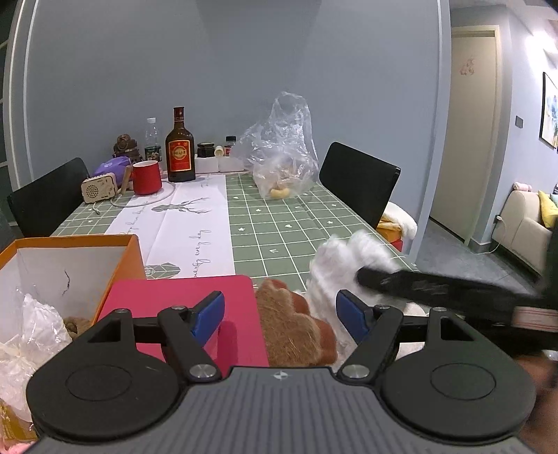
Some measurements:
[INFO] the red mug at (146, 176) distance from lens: 66.1 cm
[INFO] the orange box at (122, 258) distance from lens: 21.0 cm
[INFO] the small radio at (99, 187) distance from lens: 61.9 cm
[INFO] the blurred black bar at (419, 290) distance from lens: 14.2 cm
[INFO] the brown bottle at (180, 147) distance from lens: 75.2 cm
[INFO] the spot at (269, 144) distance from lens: 65.4 cm
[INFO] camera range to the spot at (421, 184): 132.0 cm
